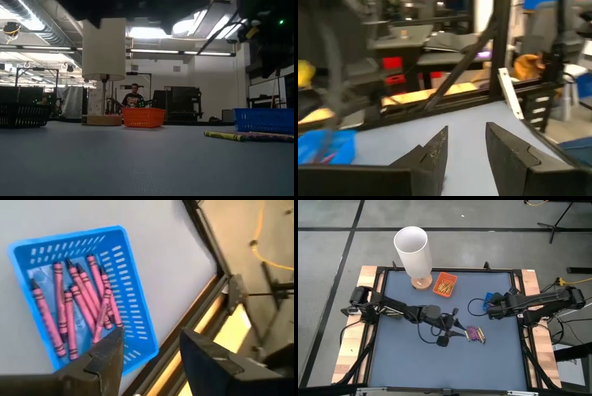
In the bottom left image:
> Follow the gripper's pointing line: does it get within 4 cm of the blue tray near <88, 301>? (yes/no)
no
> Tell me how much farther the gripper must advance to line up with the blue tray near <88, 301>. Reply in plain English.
The approach-axis offset between the TCP and the blue tray near <88, 301> is 4.9 in.
